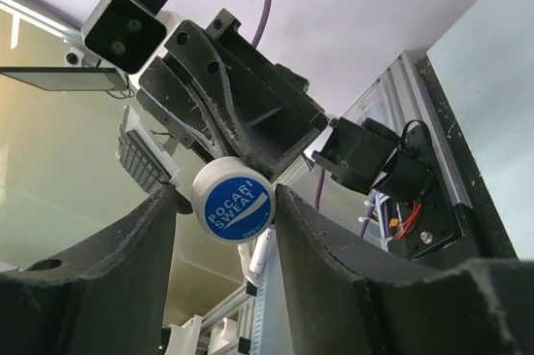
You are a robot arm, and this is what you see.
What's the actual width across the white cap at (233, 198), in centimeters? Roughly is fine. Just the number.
3
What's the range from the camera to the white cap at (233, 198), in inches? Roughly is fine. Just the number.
5
